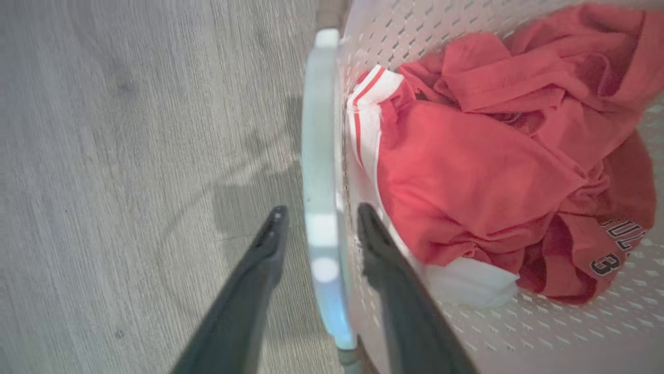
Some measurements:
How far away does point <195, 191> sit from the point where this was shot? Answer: about 24.5 centimetres
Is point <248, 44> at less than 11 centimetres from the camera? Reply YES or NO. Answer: NO
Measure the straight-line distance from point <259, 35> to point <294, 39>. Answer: about 3.3 centimetres
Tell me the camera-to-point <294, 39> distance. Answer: about 23.7 centimetres
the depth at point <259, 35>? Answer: about 23.6 centimetres
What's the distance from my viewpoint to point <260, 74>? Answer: about 23.8 centimetres
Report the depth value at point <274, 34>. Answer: about 23.6 centimetres
